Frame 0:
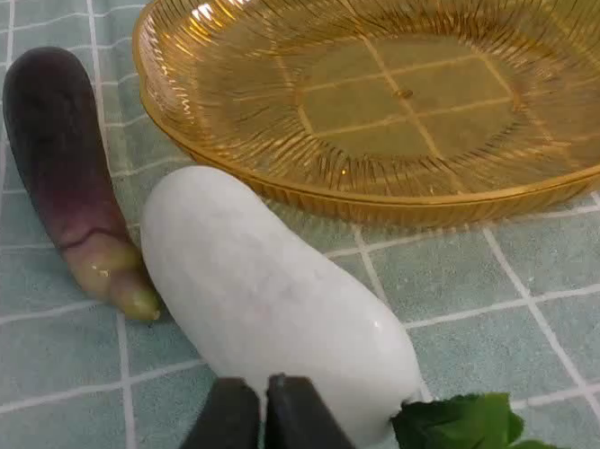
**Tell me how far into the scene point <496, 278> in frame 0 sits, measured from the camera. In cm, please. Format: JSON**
{"result_cm": 29.8}

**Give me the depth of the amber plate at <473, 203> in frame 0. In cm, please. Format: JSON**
{"result_cm": 28.1}

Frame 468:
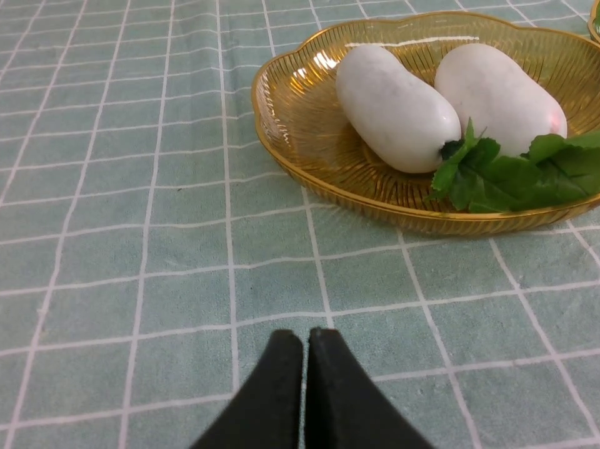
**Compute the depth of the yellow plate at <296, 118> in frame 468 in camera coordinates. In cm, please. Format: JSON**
{"result_cm": 40.0}

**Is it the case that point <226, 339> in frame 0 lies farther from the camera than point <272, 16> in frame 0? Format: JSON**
{"result": false}

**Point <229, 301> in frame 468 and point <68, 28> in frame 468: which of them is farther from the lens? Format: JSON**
{"result": "point <68, 28> in frame 468"}

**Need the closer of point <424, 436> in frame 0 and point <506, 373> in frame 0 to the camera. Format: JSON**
{"result": "point <424, 436> in frame 0"}

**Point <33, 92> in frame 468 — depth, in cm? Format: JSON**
{"result_cm": 46.0}

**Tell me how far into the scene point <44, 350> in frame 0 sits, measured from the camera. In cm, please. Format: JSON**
{"result_cm": 28.2}

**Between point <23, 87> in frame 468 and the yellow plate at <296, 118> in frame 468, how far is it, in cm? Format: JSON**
{"result_cm": 23.9}

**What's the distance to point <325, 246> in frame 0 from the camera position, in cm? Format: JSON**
{"result_cm": 31.5}

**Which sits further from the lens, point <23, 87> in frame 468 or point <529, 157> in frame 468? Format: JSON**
{"result": "point <23, 87> in frame 468"}

